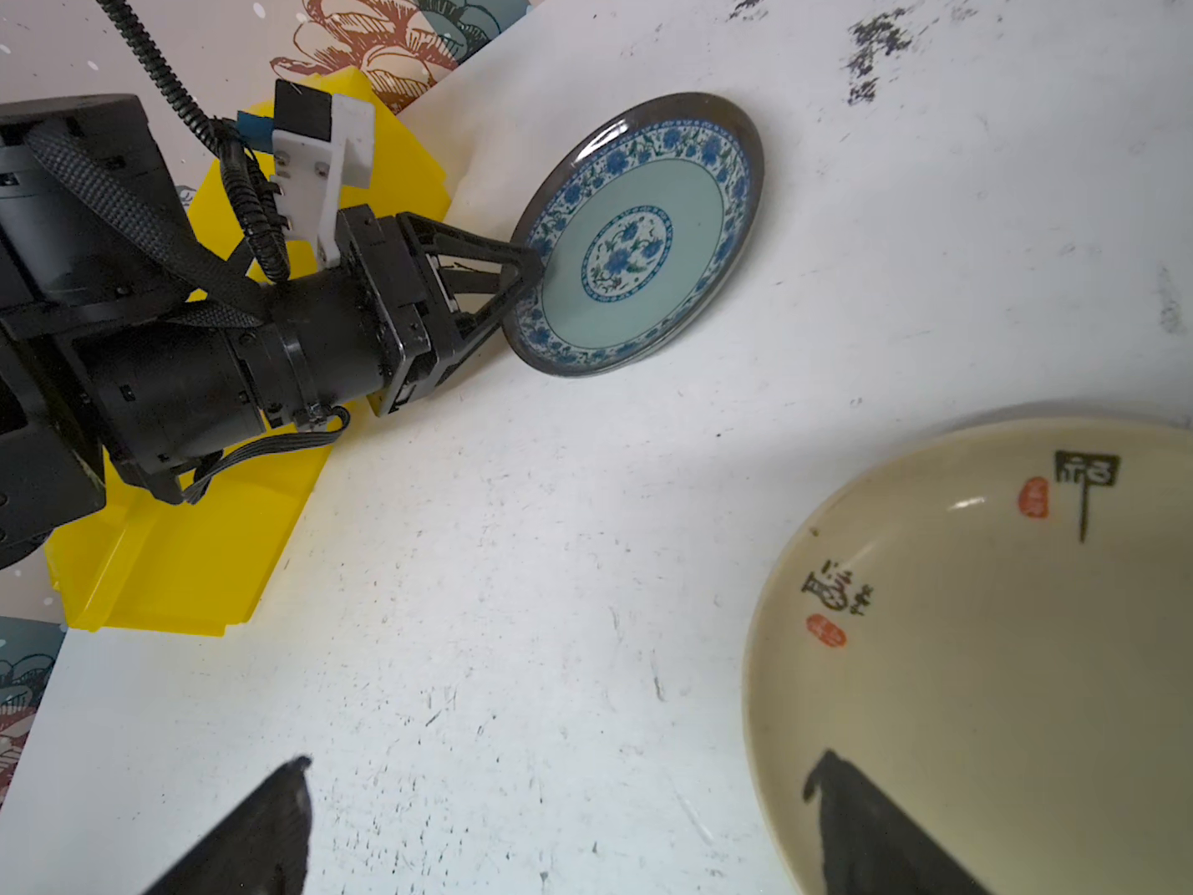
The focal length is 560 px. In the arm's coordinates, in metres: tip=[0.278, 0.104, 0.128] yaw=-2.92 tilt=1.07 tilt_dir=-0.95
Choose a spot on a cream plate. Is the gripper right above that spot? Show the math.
Cream plate: at (1067, 671)
Going straight down, the gripper lands at: (765, 789)
Offset right in the picture ≈ 0.080 m
Offset up in the picture ≈ 0.027 m
Picture right, in the arm's axes = (cos(yaw), sin(yaw)) = (cos(-2.92), sin(-2.92)) = (-0.976, -0.220)
Picture up, in the arm's axes = (-sin(yaw), cos(yaw)) = (0.220, -0.976)
Move = offset right * picture right + offset up * picture up = 0.080 * (-0.976, -0.220) + 0.027 * (0.220, -0.976) = (-0.072, -0.044) m
Goal = tip + move = (0.278, 0.104) + (-0.072, -0.044) = (0.206, 0.060) m
Length of the move = sqrt((-0.072)^2 + (-0.044)^2) = 0.084 m
Lined up (within 0.02 m)? 0.084 >= 0.02, so no
